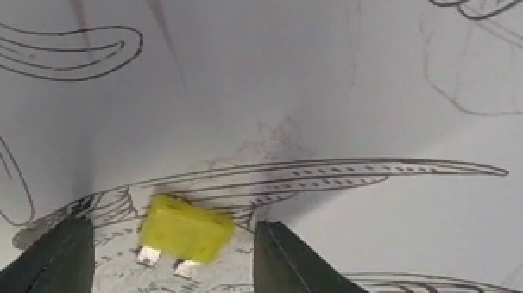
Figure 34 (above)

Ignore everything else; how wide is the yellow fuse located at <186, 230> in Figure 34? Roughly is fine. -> I'd say 2 cm.
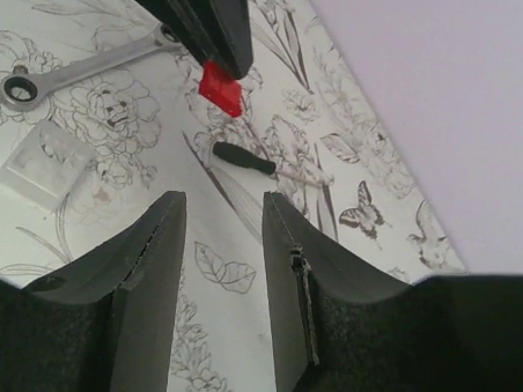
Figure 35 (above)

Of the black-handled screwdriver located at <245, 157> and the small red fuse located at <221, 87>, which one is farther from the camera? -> The black-handled screwdriver is the more distant one.
